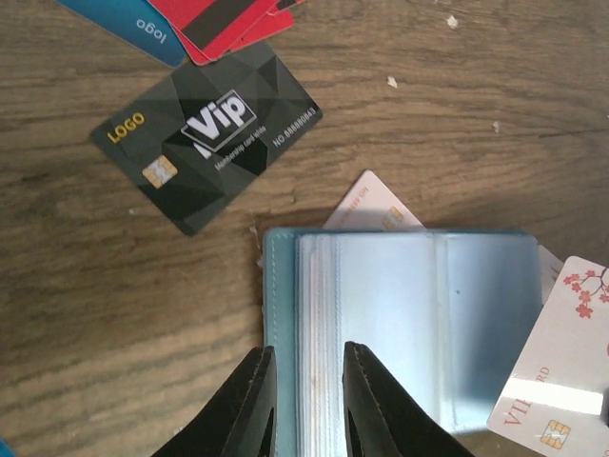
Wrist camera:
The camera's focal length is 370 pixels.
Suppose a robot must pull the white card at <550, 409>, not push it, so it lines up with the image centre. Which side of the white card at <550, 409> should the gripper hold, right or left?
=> left
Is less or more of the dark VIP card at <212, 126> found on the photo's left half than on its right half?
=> more
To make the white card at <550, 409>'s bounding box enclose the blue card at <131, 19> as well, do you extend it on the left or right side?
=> left
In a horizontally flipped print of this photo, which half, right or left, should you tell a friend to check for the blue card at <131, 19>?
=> right
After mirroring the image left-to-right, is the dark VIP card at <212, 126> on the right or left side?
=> right
